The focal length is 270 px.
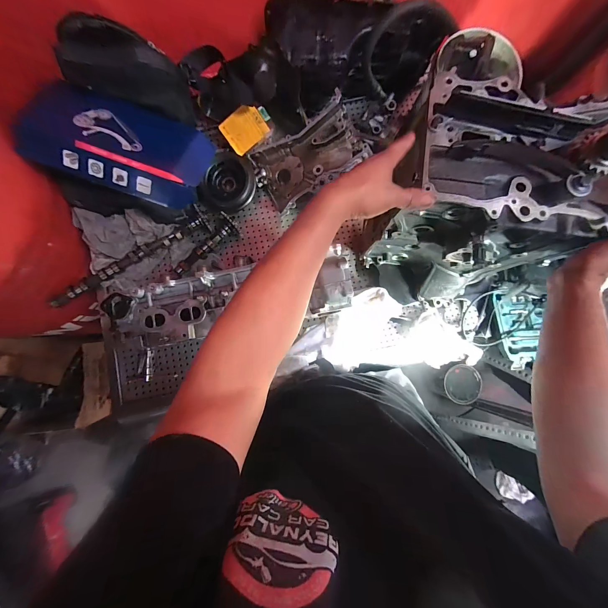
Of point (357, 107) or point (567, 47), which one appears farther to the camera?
point (567, 47)

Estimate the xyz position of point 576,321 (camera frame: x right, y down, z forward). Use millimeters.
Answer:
(339, 22, 333)

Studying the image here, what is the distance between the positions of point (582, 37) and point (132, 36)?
1143 millimetres

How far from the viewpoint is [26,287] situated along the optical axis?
61.2 centimetres

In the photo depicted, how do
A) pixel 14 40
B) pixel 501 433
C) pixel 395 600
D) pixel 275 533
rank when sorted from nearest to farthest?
pixel 275 533, pixel 395 600, pixel 14 40, pixel 501 433

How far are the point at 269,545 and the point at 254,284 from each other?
0.667ft

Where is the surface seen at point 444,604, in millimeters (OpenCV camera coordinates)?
(102, 219, 195)

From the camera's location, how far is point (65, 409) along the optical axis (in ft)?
3.92

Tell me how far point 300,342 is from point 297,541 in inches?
20.68

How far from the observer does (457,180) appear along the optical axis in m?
0.35

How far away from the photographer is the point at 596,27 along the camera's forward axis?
28.39 inches

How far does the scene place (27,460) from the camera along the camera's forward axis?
1.18m

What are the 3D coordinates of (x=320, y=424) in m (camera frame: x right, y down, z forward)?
(0.022, 0.163, 0.363)

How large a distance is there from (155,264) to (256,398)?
0.60 m

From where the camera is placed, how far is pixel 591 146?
329mm

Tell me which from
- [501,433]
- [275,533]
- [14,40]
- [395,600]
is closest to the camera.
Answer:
[275,533]

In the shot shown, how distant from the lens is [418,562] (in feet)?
0.70

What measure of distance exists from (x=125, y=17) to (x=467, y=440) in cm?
163.6

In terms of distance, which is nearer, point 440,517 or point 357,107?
point 440,517

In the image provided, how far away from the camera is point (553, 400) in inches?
12.16

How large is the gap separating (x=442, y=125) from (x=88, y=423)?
1.42 m

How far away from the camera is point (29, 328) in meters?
0.69

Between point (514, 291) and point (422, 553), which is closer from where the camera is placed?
point (422, 553)
